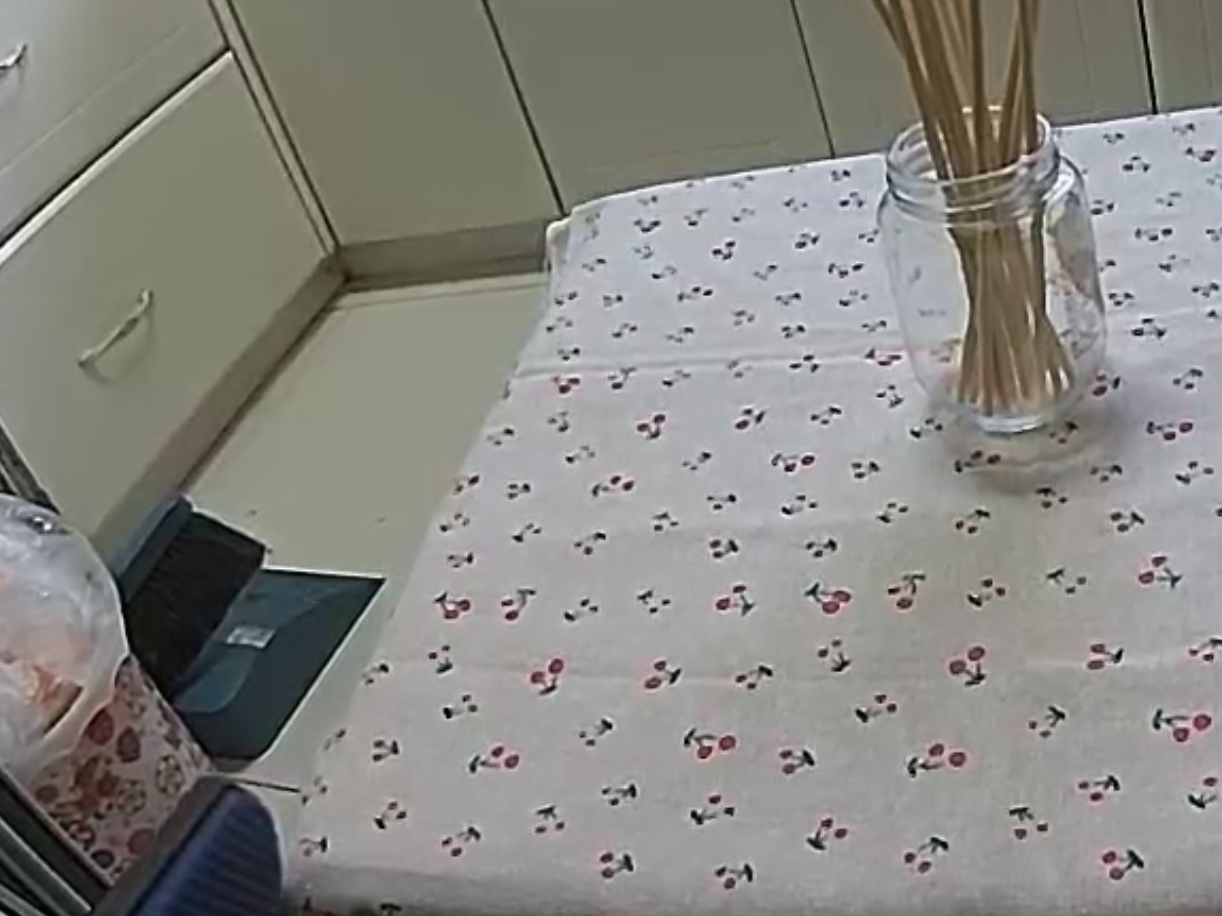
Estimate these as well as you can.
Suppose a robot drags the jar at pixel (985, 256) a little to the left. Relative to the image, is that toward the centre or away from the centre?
toward the centre

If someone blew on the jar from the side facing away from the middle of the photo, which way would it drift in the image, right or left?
left

